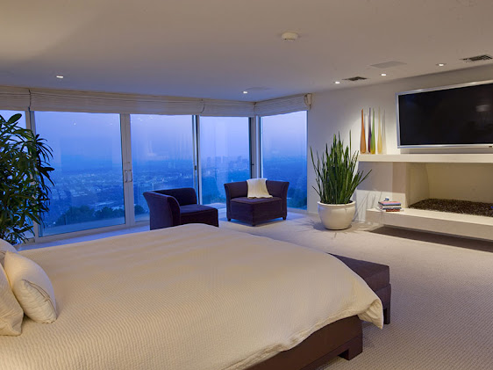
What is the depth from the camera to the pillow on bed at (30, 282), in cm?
169.0
